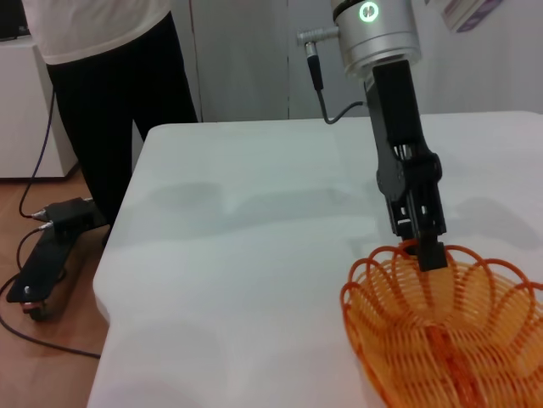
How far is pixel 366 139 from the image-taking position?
28.69 inches

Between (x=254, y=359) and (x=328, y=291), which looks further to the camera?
(x=328, y=291)

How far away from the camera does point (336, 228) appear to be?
1.698 ft

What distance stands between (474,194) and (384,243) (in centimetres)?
15.9

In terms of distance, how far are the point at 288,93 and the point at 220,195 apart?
1.372 metres

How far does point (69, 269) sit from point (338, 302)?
1396 millimetres

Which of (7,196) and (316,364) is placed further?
(7,196)

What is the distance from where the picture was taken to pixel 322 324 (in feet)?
1.295

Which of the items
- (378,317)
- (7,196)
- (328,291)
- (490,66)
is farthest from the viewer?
(7,196)

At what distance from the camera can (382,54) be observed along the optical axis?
0.376m

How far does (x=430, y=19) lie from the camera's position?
131.5 centimetres

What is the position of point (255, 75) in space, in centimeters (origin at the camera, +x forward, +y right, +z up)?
(185.5, -7.8, 46.9)

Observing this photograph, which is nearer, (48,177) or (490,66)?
(490,66)

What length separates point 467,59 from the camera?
3.899 ft

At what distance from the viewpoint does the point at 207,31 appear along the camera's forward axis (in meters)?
1.801

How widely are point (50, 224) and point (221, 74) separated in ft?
2.548

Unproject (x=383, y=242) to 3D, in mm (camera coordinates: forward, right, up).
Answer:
(496, 103, -36)

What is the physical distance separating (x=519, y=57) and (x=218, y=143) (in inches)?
27.24

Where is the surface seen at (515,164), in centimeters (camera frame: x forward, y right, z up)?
(66.0, 30.3, 5.2)

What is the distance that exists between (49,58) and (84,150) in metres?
0.279

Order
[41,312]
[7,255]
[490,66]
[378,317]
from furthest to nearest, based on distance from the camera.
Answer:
[7,255] > [41,312] > [490,66] > [378,317]

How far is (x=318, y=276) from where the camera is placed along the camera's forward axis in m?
0.448

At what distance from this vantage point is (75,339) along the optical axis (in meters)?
1.359
